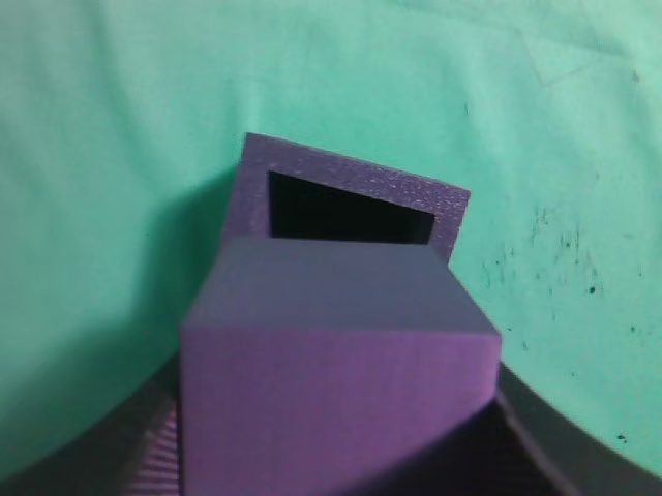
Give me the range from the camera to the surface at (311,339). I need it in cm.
8 cm
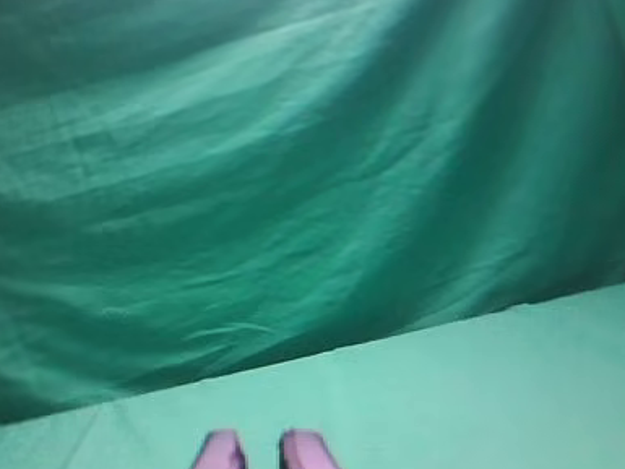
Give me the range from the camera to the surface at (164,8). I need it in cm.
70 cm
